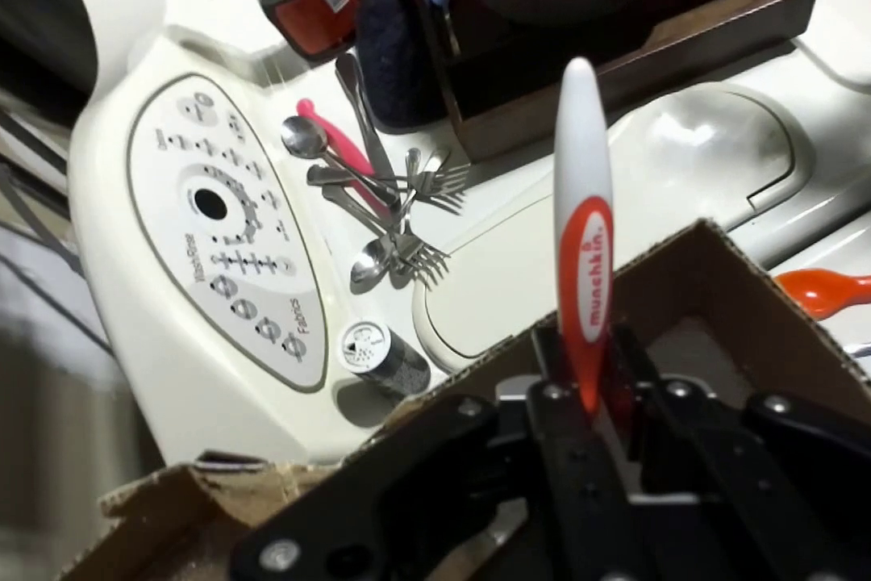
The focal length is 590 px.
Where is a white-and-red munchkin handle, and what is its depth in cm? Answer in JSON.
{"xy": [584, 224], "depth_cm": 15.3}
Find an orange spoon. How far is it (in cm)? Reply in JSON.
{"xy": [824, 291], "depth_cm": 41.0}
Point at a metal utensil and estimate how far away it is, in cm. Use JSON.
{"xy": [347, 67], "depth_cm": 62.1}
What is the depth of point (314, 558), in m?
0.083
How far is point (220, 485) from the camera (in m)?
0.170
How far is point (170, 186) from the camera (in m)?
0.477
